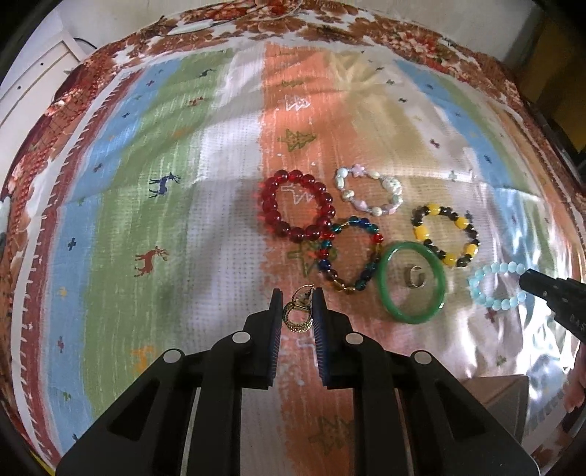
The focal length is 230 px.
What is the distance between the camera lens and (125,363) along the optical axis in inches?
4.95

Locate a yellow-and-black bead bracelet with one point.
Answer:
(445, 234)

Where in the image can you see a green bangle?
[412,284]

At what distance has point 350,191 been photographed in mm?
207

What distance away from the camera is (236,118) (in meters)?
0.239

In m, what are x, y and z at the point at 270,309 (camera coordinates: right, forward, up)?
(-0.012, 0.100, -0.031)

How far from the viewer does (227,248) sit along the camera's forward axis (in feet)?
0.582

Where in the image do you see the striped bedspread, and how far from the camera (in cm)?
[205,205], 19.2 cm

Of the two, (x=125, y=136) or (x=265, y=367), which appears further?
(x=125, y=136)

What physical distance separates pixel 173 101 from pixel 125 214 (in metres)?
0.202

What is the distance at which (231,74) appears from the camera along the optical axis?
0.948ft

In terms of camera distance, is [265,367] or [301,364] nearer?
[265,367]

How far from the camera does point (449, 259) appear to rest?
0.186 metres

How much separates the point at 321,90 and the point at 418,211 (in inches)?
9.01

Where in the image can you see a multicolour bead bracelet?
[352, 256]

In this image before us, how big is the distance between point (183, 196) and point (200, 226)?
4.0cm

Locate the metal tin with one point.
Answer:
[502, 403]

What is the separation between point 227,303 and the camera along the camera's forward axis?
0.522 feet

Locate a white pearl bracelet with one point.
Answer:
(370,196)

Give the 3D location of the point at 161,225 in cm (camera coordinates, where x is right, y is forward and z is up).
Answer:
(-12.4, 18.0, 1.5)

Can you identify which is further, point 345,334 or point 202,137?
point 202,137

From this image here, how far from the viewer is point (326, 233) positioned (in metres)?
0.190

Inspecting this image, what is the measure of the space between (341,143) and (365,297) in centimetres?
17.0
